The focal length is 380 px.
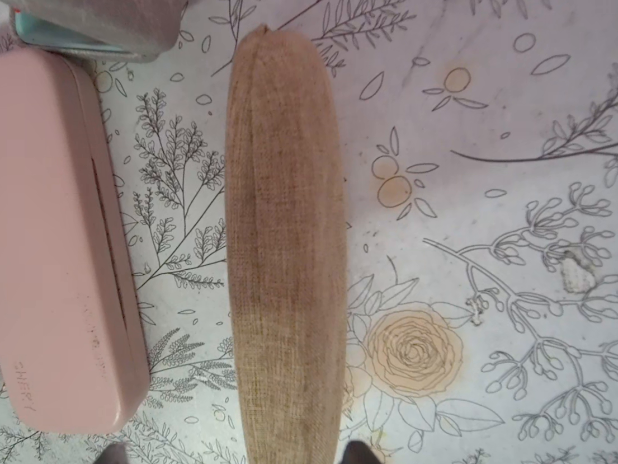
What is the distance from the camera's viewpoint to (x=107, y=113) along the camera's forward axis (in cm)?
15.7

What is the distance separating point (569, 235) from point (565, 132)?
0.034 metres

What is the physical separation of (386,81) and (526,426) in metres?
0.141

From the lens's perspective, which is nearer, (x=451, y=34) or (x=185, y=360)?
(x=451, y=34)

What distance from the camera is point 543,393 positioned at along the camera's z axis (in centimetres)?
16.8

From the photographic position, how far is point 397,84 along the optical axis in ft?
0.508

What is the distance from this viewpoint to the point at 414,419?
0.559 feet

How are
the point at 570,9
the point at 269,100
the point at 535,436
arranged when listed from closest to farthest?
the point at 269,100 < the point at 570,9 < the point at 535,436

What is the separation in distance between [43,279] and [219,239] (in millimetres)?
77

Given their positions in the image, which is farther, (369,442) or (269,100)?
(369,442)

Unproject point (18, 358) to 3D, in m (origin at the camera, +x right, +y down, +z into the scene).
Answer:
(-0.127, 0.052, 0.140)

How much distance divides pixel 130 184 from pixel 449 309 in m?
0.146

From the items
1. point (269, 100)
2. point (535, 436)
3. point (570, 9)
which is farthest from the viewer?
point (535, 436)

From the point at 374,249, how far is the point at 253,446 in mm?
86

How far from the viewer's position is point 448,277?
162 millimetres

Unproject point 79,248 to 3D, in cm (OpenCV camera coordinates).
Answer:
(-9.2, 0.6, 13.6)

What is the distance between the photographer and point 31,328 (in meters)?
0.139

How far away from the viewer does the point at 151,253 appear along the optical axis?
169 millimetres

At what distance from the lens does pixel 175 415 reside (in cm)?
18.1

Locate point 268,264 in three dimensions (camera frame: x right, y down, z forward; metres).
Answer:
(-0.012, 0.008, 0.101)

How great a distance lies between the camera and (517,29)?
148 millimetres

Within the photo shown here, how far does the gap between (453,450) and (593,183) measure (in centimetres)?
11.0

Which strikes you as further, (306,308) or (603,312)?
(603,312)
